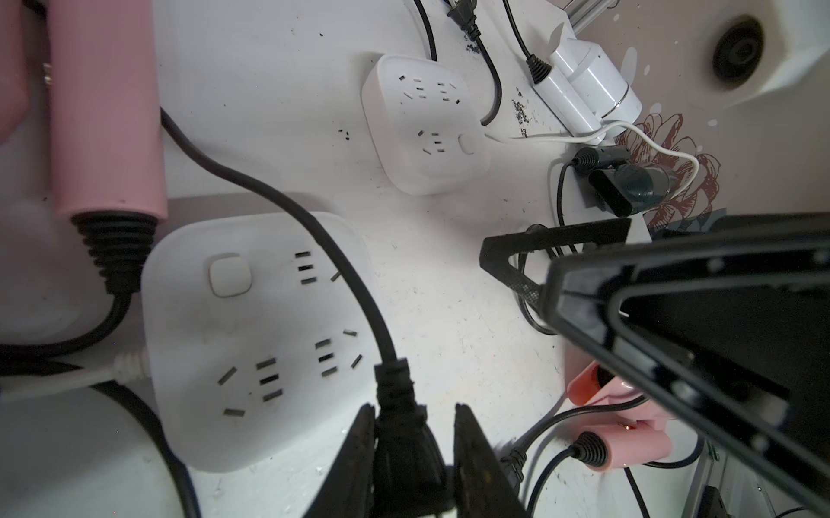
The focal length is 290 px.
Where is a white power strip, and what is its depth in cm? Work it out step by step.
Location: (263, 358)
Opposite edges: (199, 223), (292, 439)
Size in pixels = √((292 − 199)² + (439 − 223)²) = 235 px
True size ≈ 9.4 cm
Depth = focal length × true size / size in pixels = 290 × 9.4 / 235 = 11.6 cm
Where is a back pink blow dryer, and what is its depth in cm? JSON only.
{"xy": [108, 164], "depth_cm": 11.3}
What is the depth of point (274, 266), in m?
0.136
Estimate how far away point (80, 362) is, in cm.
11.5
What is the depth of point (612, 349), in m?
0.067
